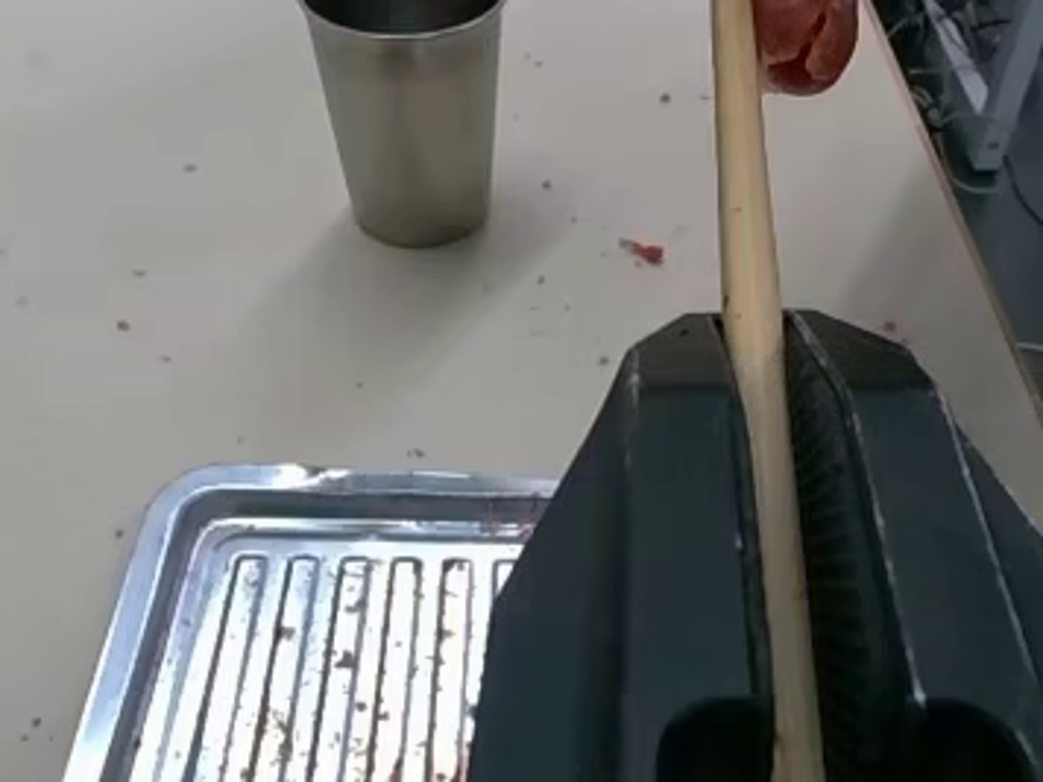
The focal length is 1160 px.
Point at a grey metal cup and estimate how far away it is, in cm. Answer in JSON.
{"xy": [408, 80], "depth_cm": 33.4}
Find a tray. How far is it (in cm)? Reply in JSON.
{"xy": [232, 654], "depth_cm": 25.6}
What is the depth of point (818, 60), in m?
0.134
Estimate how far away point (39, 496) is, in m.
0.291
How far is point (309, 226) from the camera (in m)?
0.381
